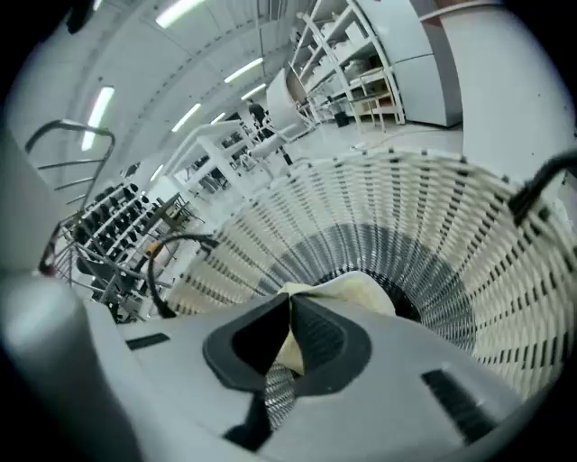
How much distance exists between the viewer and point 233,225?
0.770 feet

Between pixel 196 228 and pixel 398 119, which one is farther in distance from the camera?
pixel 196 228

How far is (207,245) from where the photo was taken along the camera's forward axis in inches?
8.00

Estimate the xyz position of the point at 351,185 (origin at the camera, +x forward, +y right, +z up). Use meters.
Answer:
(0.208, 0.101, 0.066)

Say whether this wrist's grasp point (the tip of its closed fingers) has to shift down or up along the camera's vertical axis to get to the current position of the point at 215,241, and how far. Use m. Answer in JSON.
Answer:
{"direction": "up", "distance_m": 0.026}

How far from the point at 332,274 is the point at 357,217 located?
19.2 centimetres

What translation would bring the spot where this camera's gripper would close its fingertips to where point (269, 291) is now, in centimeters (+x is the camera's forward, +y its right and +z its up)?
(18.4, -4.1, -9.7)

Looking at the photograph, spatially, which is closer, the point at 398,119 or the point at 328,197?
the point at 328,197

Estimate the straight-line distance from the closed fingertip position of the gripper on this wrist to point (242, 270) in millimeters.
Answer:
178

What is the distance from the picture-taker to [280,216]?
27.0 centimetres

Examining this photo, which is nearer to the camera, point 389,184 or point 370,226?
point 389,184

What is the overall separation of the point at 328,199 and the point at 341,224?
6.5 cm

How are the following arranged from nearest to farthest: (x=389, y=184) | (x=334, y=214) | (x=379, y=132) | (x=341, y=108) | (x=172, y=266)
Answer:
1. (x=389, y=184)
2. (x=334, y=214)
3. (x=379, y=132)
4. (x=172, y=266)
5. (x=341, y=108)

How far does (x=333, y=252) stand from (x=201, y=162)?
415.2cm

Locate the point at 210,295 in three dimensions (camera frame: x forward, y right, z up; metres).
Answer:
(0.205, -0.142, -0.125)

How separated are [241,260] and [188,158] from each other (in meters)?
1.161

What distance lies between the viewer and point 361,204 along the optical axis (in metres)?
0.221

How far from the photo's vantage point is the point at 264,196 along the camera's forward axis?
9.58 inches

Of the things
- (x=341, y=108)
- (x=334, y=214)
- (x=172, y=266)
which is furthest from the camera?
(x=341, y=108)

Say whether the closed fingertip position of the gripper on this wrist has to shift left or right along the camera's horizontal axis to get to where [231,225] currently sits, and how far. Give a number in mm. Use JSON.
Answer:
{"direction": "left", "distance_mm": 98}

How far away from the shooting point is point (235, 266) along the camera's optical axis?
0.246 meters

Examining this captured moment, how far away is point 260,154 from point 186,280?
3.550 ft

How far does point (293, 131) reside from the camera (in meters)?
0.925

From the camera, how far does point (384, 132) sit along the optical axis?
44.63 inches

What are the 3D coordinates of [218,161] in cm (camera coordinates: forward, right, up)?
(81.7, -49.0, 43.6)

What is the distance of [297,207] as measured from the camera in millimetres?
268

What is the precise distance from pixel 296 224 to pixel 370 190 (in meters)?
0.157
